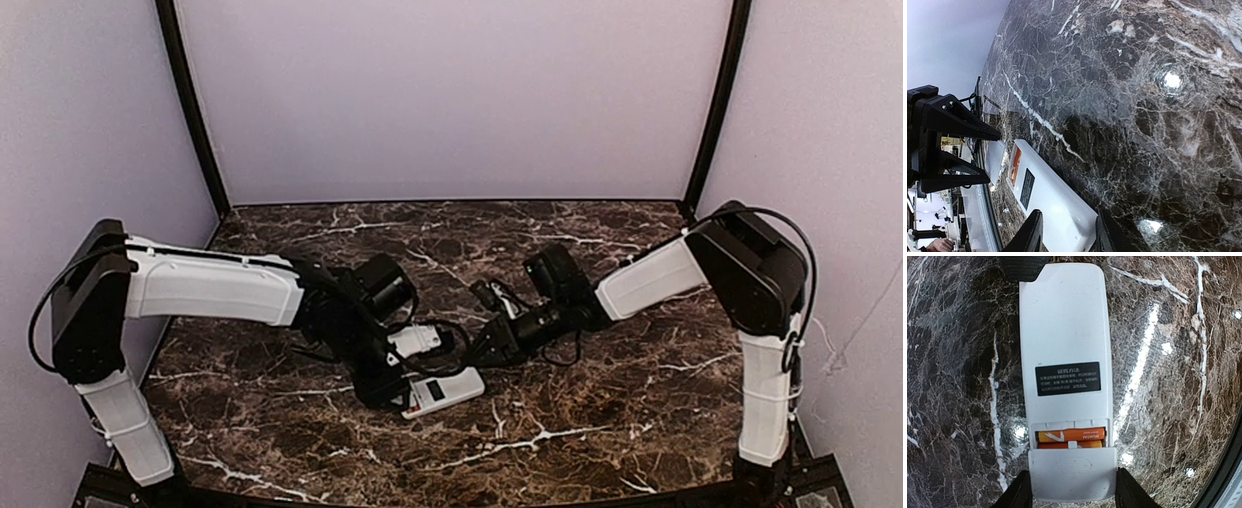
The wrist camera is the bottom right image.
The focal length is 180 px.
The distance separating the white remote control at x=1064, y=324 and point x=1176, y=398 is roughly 0.103 m.
The distance separating point x=1049, y=426 and point x=1067, y=326 is roughly 0.059 m.
The distance separating point x=1145, y=282 and point x=1021, y=383 is roughly 0.119 m.
The distance separating point x=1135, y=406 and point x=1167, y=362 is roughly 0.042 m.
The white remote control at x=1064, y=324 appears at a camera distance of 0.099 m.
